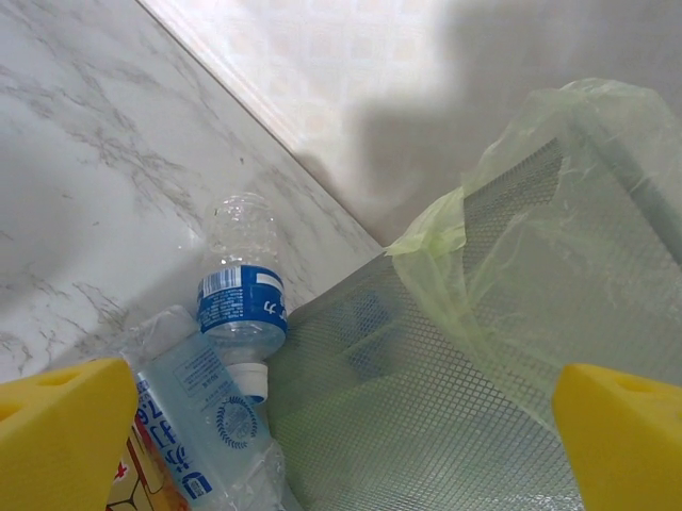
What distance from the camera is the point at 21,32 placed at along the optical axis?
1.040 ft

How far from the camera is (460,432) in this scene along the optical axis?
21.5 centimetres

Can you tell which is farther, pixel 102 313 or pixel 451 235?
pixel 102 313

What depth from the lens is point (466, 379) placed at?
8.27 inches

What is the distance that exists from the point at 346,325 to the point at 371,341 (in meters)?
0.028

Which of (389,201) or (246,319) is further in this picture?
(389,201)

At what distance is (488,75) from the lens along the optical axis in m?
0.471

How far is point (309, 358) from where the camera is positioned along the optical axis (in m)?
0.296

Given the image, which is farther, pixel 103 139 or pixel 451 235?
pixel 103 139

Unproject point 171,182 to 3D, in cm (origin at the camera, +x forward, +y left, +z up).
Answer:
(36.4, 14.7, 6.2)

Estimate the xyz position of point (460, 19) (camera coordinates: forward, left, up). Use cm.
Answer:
(43.7, -12.8, 24.8)

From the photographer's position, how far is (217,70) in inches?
19.65

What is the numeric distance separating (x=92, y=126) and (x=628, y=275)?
1.198ft

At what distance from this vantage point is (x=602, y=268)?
0.163 metres

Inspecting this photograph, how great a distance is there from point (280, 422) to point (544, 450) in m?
0.171

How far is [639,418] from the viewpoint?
0.068m

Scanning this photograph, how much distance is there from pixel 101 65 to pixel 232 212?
0.188 metres
